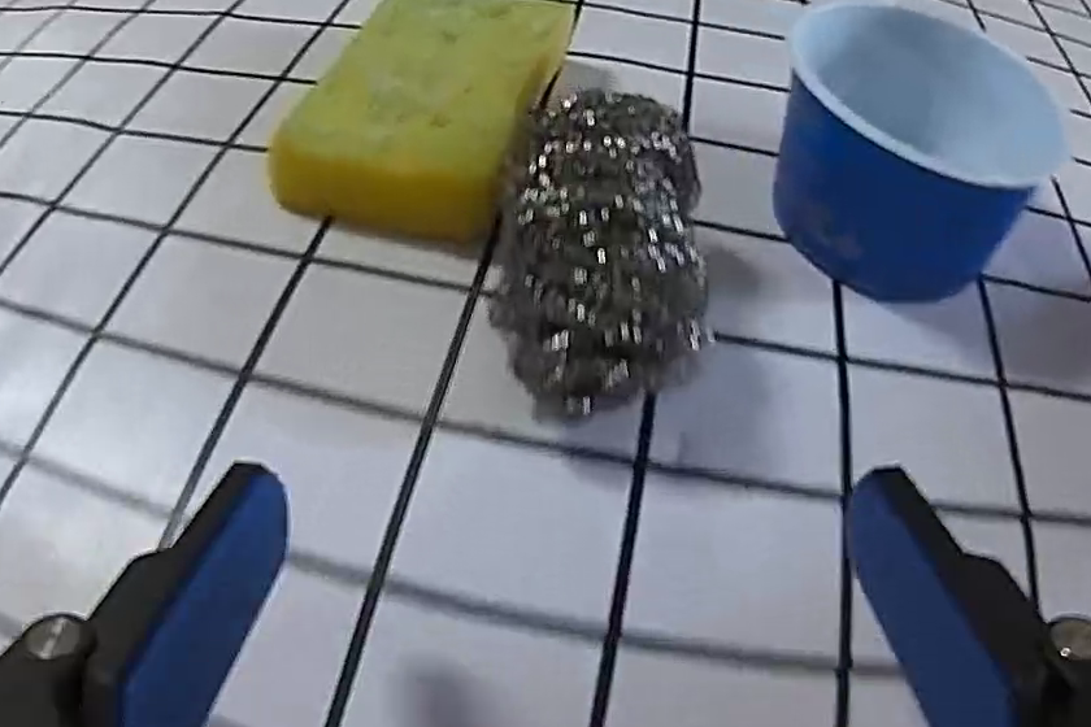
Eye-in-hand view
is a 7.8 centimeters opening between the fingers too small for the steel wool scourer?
no
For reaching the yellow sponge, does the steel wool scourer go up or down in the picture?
up
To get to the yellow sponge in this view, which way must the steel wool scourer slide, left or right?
left
